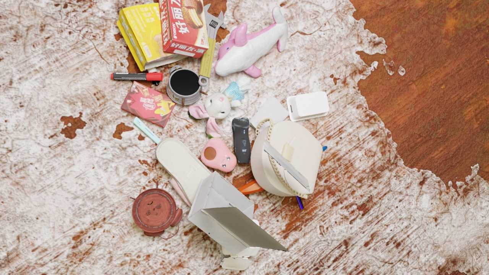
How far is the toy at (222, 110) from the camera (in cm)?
101.4
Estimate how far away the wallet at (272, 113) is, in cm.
107.8
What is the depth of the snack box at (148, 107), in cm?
101.4
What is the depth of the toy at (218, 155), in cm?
102.9
